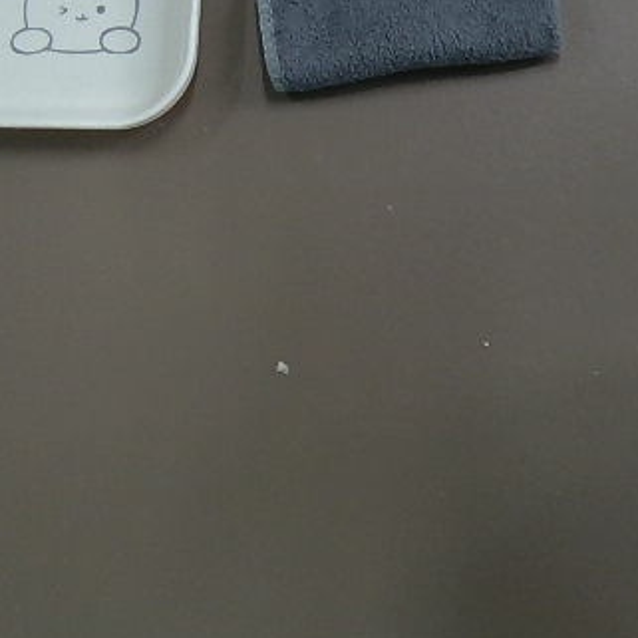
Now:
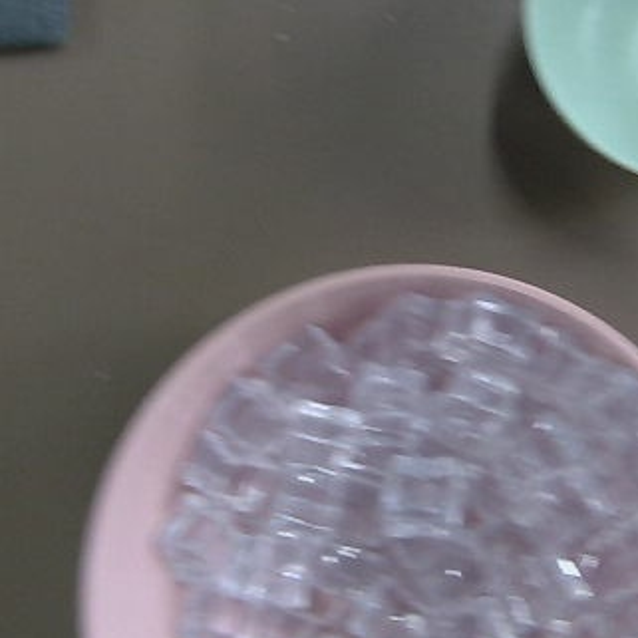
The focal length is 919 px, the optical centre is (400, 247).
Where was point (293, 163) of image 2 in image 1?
out of view
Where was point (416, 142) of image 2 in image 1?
out of view
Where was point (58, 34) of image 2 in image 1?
[559, 44]
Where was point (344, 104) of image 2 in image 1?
out of view
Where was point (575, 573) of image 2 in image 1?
out of view
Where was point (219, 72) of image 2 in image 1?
out of view
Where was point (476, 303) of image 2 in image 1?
out of view
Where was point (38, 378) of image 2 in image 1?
[579, 409]
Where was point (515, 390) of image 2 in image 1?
out of view
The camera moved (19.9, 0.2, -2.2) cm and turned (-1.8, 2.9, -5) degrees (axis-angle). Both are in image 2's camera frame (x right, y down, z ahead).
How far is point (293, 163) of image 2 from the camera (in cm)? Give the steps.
Match in image 1: out of view, so can't triangulate
Depth by eye ≈ 38.9 cm
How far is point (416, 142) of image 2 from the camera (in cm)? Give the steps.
Match in image 1: out of view, so can't triangulate
Depth by eye ≈ 38.7 cm
